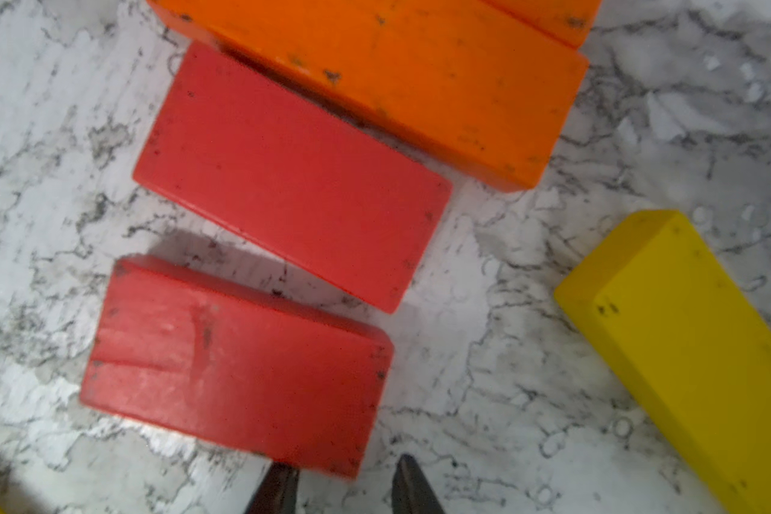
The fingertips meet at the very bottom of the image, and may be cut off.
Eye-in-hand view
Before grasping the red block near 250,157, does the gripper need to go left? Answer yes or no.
Yes

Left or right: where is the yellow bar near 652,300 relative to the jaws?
Right

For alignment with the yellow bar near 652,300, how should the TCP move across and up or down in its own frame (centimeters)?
6.7 centimeters right, 3.9 centimeters up

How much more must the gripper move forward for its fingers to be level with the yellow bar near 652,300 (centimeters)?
Around 1.4 centimeters

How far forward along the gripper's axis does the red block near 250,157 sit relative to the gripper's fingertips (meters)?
Around 0.019 meters

